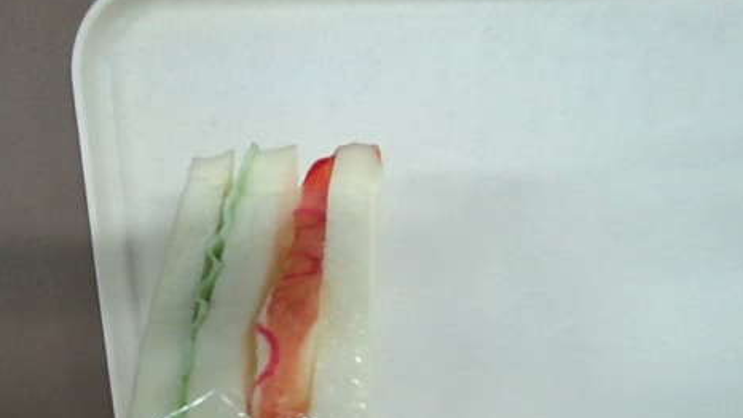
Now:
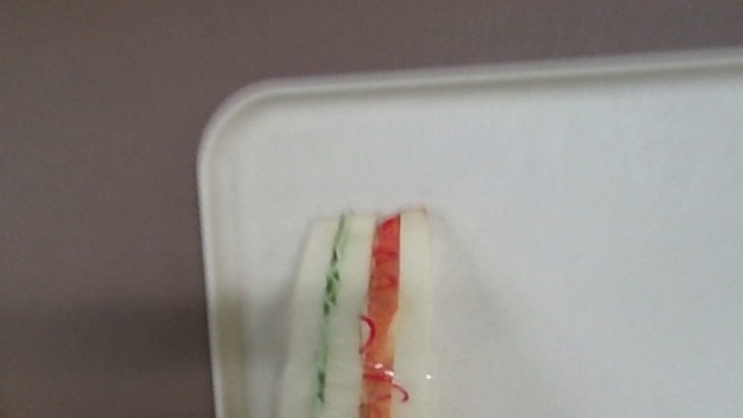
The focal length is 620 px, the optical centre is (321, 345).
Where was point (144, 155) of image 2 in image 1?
[7, 55]
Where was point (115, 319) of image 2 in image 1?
out of view
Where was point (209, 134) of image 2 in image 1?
[83, 31]
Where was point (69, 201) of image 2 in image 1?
out of view
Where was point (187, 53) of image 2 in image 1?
out of view
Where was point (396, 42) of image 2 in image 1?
out of view
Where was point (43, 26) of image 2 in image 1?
out of view
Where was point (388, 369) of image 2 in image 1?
moved
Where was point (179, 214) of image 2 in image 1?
[54, 126]
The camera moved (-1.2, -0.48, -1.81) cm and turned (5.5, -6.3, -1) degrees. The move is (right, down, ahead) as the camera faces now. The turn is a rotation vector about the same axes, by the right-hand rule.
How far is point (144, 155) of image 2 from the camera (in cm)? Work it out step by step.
Match in image 1: (7, 55)
Lens distortion: small
Without the rotation = (7, 55) rotated by (-5.5, 6.3, 1) degrees = (102, 132)
Shift in x = 102 − 144 = -42 px
Pixels from centre = 102 − 321 = -219 px
Depth = (focal length × move right − pixels from centre × move ahead) / shift = (620 × (-1.2) − (-219) × (-1.81)) / (-42) = (-744 − 396.39) / (-42) = -1140.39 / (-42) = 27.2 cm
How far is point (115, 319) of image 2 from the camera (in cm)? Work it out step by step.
Match in image 1: out of view, so can't triangulate
Estimated depth ≈ 28.7 cm
